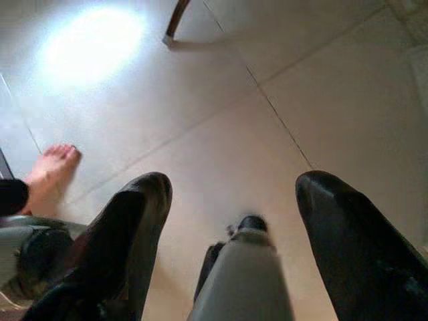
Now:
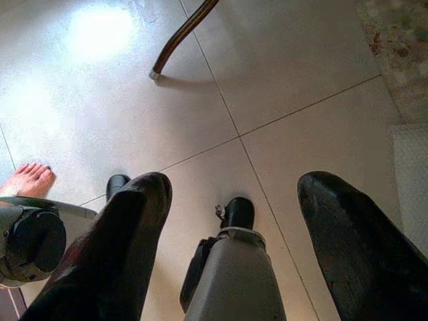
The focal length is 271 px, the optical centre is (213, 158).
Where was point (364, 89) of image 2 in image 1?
[374, 22]
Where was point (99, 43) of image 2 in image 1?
[109, 19]
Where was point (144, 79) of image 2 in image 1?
[157, 46]
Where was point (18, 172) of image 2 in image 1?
[45, 155]
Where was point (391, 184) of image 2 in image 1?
[417, 109]
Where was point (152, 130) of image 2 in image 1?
[171, 93]
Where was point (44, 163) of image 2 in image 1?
[69, 142]
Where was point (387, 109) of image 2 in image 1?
[400, 37]
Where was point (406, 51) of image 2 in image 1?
out of view
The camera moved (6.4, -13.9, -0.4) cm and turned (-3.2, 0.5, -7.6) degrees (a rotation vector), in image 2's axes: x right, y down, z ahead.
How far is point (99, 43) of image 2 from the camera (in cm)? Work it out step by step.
Same point in image 1: (109, 19)
Lens distortion: small
With the camera's turn undone = (109, 19) rotated by (3.2, -0.5, 7.6) degrees = (124, -14)
Shift in y = -14 - 43 = -57 px
Pixels from centre = -14 - 158 = -172 px
Depth = (focal length * move down - pixels from centre * move ahead) / shift = (271 * (-13.9) - (-172) * (-0.4)) / (-57) = (-3766.9 - 68.8) / (-57) = -3835.7 / (-57) = 67.3 cm
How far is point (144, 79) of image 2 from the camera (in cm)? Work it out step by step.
Same point in image 1: (157, 46)
Lens distortion: small
With the camera's turn undone = (157, 46) rotated by (3.2, -0.5, 7.6) degrees = (170, 21)
Shift in y = 21 - 79 = -58 px
Pixels from centre = 21 - 158 = -137 px
Depth = (focal length * move down - pixels from centre * move ahead) / shift = (271 * (-13.9) - (-137) * (-0.4)) / (-58) = (-3766.9 - 54.8) / (-58) = -3821.7 / (-58) = 65.9 cm
